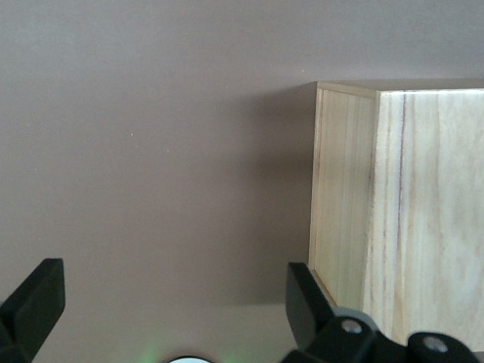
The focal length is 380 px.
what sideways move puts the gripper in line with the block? 264 millimeters to the right
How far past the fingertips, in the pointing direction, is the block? 286 millimeters
